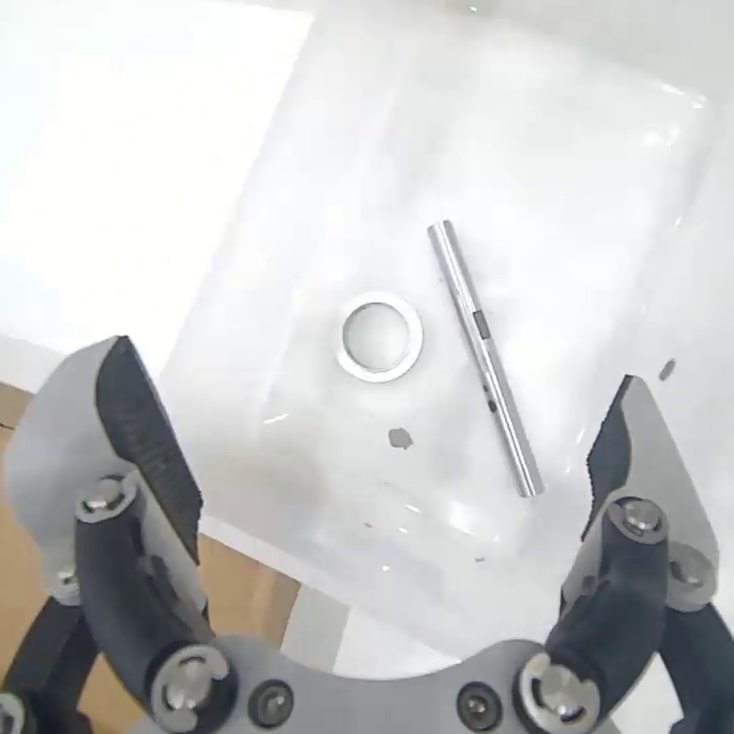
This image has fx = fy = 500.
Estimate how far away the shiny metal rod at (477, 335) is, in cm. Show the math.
Physical size ≈ 15.3 cm
Edges: (438, 222), (533, 496)
Size in the image = sqrt((533 - 438)^2 + (496 - 222)^2) = 290 px
Depth = focal length * physical size / size in the image = 500 * 15.3 / 290 = 26.4 cm
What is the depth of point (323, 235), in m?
0.282
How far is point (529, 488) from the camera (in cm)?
26.0
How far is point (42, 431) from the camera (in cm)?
9.3
